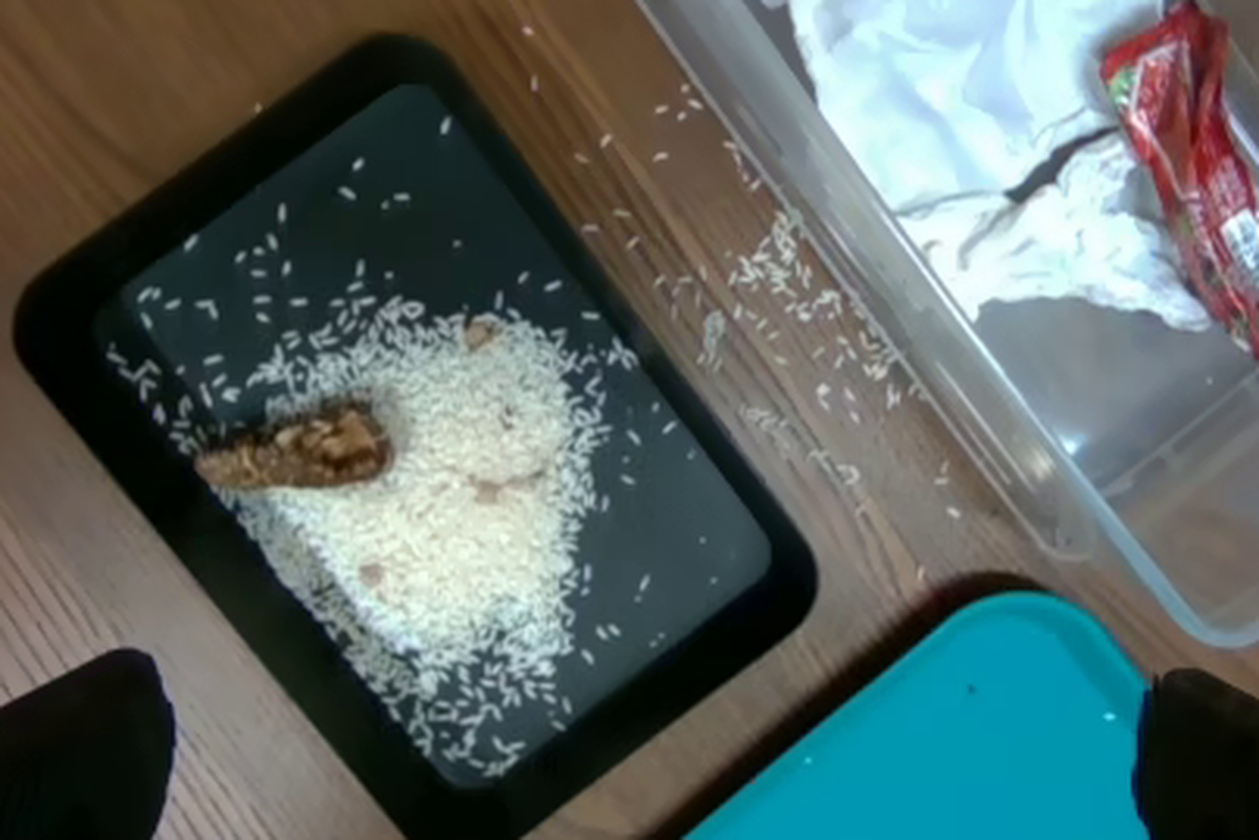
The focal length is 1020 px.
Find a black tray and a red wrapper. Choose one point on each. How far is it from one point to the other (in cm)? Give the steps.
Black tray: pixel (382, 129), depth ≈ 39.5 cm
Red wrapper: pixel (1166, 67), depth ≈ 38.2 cm
Difference in the image plane ≈ 30.1 cm
Depth difference = 39.5 − 38.2 = 1.3 cm
Total distance = √(difference in the image plane² + depth difference²) = √(30.1² + 1.3²) = 30.1 cm
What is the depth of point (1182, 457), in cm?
43.0
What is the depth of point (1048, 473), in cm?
42.0
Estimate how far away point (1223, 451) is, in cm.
42.6
